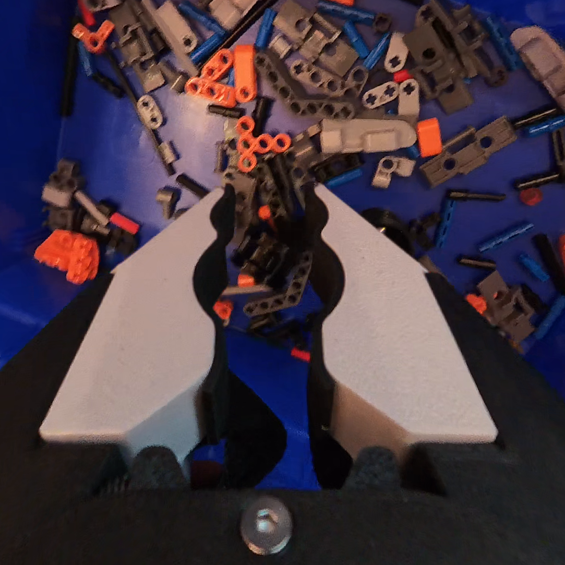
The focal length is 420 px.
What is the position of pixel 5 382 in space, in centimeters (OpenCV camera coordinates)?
(-4.6, 1.6, 7.1)

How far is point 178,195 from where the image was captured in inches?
8.36

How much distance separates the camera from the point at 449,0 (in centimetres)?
15.4

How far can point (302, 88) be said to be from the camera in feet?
0.573

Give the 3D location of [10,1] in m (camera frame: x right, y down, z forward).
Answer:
(-0.106, -0.110, 0.148)

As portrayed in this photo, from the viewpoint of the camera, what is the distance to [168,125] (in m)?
0.197

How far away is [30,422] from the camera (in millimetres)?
66

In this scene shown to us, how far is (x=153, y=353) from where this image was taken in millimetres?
76

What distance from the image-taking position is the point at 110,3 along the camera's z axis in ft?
0.552

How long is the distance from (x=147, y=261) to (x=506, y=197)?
0.531 ft

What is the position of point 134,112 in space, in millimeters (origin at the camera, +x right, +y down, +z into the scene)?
(-73, -85, 196)

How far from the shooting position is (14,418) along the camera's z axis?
0.218 ft

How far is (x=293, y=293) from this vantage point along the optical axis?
21.8 centimetres
